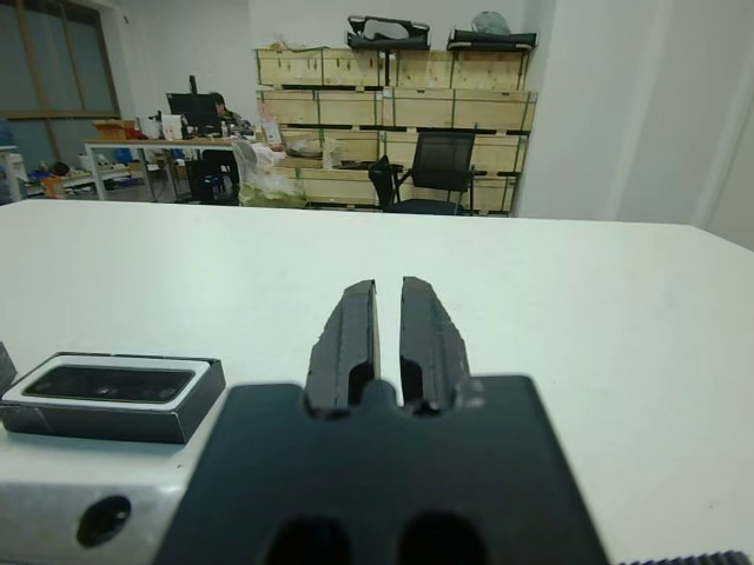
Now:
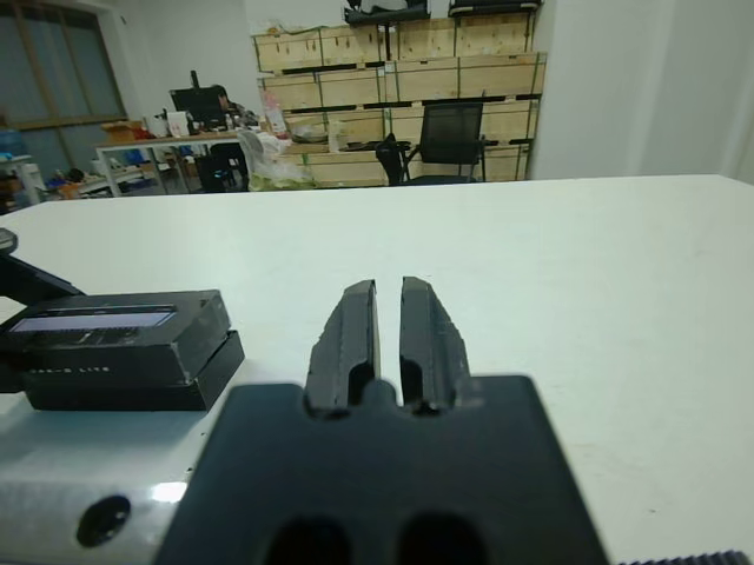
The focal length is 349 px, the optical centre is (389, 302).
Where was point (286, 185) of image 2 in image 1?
[277, 197]
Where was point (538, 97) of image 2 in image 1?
[527, 133]
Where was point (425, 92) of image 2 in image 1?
[420, 119]
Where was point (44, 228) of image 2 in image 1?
[26, 227]
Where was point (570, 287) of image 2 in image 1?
[552, 329]
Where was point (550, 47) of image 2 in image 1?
[541, 88]
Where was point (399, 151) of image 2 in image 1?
[392, 173]
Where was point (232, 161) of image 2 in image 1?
[224, 168]
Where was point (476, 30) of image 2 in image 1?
[472, 64]
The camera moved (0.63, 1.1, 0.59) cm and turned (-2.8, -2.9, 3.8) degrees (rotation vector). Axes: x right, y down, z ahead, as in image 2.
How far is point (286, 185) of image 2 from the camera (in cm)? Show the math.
In image 1: (277, 197)
Lens distortion: small
With the camera's turn undone = (277, 197) rotated by (2.8, 2.9, -3.8) degrees = (287, 187)
Parallax in y = 187 - 185 = 2 px, too small to triangulate
Depth by eye ≈ 247.7 cm
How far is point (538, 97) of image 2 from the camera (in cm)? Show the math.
In image 1: (527, 133)
Lens distortion: small
With the camera's turn undone = (527, 133) rotated by (2.8, 2.9, -3.8) degrees = (539, 98)
Parallax in x = 539 - 538 = 1 px, too small to triangulate
Depth by eye ≈ 233.7 cm
